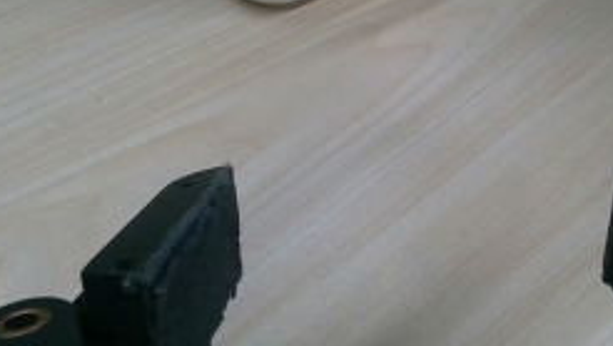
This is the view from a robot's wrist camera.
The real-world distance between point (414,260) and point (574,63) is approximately 4.5 inches.
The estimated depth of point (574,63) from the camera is 8.3 inches.
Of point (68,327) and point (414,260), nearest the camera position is point (68,327).
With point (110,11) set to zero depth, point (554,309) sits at -2.4 inches.
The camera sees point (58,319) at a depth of 2.7 inches.
